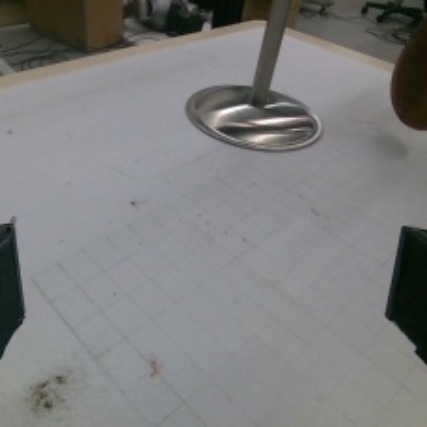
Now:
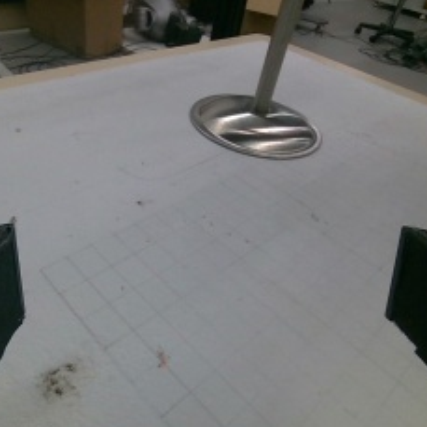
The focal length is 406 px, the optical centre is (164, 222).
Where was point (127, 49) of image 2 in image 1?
[129, 40]
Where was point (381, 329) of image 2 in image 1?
[384, 328]
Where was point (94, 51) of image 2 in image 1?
[95, 44]
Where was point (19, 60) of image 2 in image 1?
[21, 56]
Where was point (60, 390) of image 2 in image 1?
[49, 404]
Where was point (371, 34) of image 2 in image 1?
[379, 13]
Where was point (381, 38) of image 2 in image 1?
[388, 17]
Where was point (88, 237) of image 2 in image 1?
[80, 242]
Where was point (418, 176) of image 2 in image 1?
[424, 163]
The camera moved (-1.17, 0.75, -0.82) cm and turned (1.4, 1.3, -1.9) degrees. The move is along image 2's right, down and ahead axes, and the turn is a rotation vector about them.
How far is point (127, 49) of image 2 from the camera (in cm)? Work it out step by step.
Match in image 1: (129, 40)
Lens distortion: small
Corrected for the turn = (129, 40) rotated by (-1.4, -1.3, 1.9) degrees = (126, 50)
Parallax in x = 126 − 127 = -1 px, too small to triangulate
Estimated depth ≈ 234.6 cm
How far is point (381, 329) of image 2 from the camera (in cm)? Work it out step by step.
Match in image 1: (384, 328)
Lens distortion: small
Corrected for the turn = (384, 328) rotated by (-1.4, -1.3, 1.9) degrees = (370, 344)
Parallax in y = 344 − 329 = 15 px
Pixels from centre = 344 − 222 = 122 px
Depth = (focal length × move down − pixels from centre × move ahead) / parallax = (406 × 0.75 − 122 × (-0.82)) / 15 = (304.5 − (-100.04)) / 15 = 404.54 / 15 = 27.0 cm
